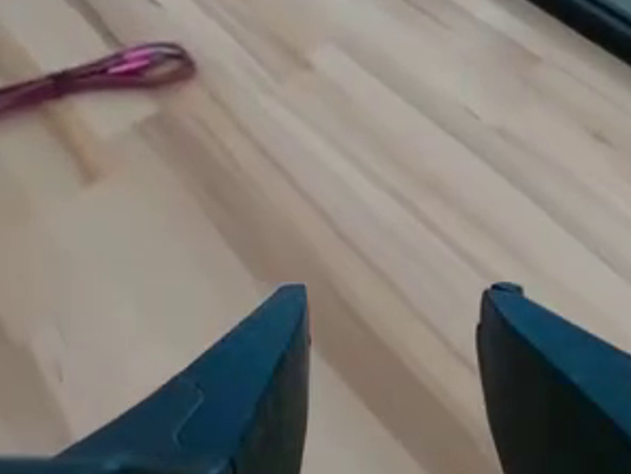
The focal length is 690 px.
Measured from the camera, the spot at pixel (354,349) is 334 millimeters away.
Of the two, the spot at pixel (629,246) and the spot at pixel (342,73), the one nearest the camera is the spot at pixel (629,246).
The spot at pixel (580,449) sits 72 millimeters from the camera.
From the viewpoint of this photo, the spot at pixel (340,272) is 357 millimeters away.
